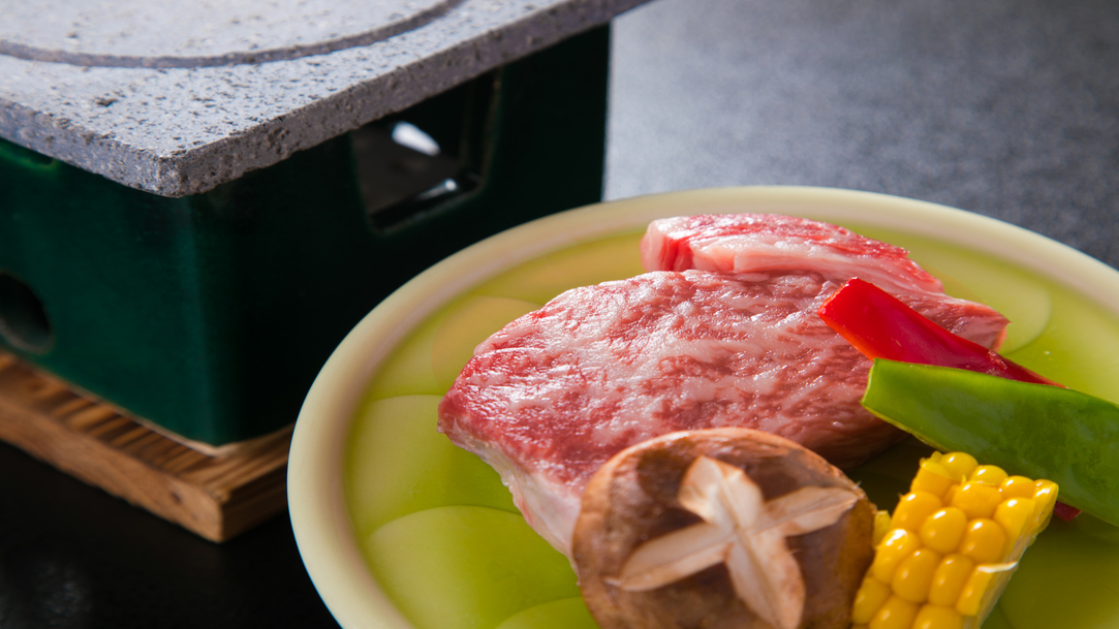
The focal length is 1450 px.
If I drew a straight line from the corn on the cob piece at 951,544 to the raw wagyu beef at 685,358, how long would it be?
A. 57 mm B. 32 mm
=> A
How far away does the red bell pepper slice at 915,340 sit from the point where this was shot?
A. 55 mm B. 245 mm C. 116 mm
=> B
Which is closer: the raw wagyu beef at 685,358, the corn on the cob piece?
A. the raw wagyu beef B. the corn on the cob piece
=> B
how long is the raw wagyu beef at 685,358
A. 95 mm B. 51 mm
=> A
